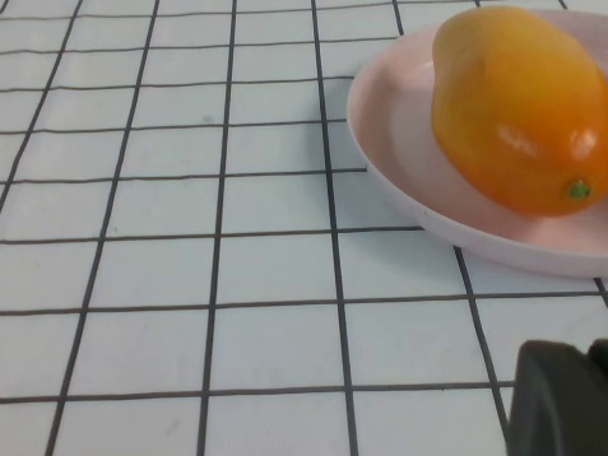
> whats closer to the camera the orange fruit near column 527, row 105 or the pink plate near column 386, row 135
orange fruit
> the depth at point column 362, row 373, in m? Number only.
0.267
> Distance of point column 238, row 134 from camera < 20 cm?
No
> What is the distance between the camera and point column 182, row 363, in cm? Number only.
27.2
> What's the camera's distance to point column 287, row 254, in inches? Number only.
12.3
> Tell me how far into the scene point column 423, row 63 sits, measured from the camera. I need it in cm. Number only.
40.3
